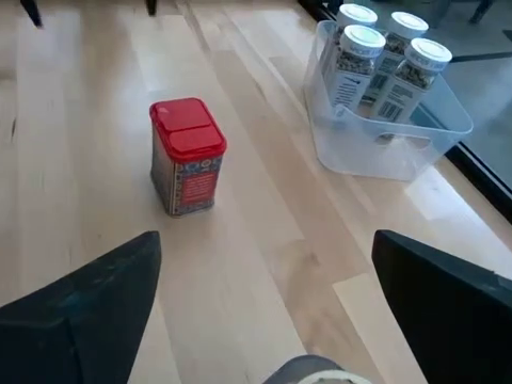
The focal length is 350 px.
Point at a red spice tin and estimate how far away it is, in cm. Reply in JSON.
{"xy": [186, 157], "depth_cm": 25.7}
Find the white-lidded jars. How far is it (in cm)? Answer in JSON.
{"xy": [378, 53], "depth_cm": 35.9}
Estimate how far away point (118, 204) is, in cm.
31.2
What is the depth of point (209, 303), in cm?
27.0
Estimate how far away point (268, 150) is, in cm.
38.7
